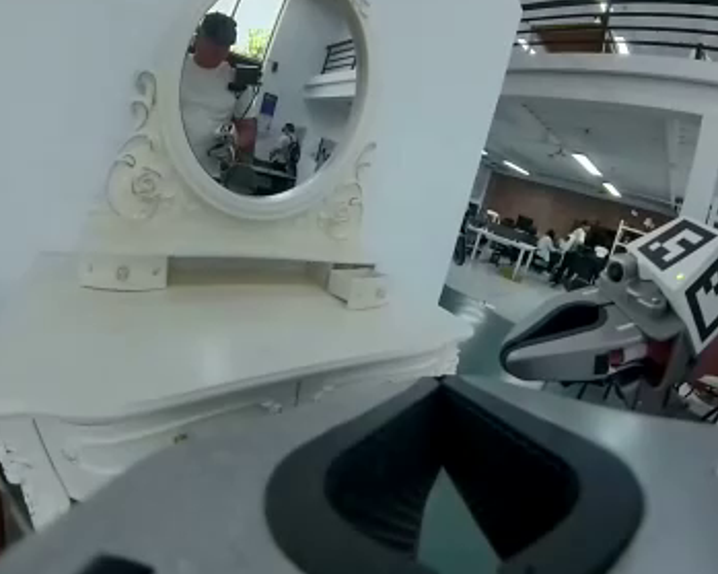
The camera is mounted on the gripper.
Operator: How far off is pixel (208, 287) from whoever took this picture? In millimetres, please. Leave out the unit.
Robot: 699
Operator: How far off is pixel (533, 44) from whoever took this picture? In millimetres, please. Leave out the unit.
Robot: 2491
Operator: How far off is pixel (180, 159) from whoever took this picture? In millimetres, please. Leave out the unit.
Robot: 625
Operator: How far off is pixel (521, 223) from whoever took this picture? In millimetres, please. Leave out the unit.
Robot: 4965
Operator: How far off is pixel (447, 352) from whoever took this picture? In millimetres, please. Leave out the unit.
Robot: 765
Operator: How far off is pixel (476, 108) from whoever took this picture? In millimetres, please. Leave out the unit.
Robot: 1056
